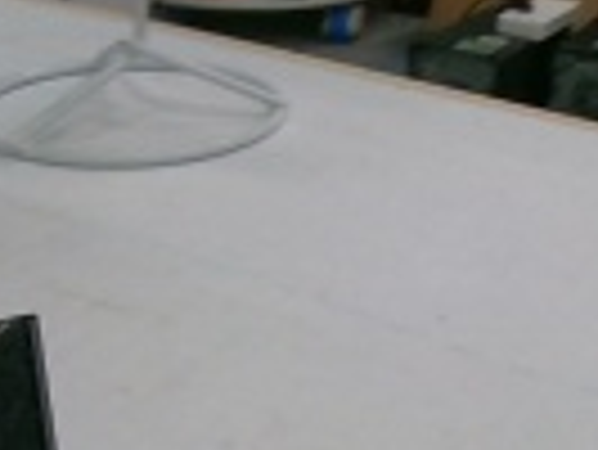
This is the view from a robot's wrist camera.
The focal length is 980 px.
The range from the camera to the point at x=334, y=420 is 0.246 meters.
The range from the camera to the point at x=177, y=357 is 0.272 meters.
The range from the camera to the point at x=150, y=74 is 0.510 meters.
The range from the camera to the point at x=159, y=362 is 0.271 meters.
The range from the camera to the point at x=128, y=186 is 0.379 meters.
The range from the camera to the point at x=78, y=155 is 0.405 meters.
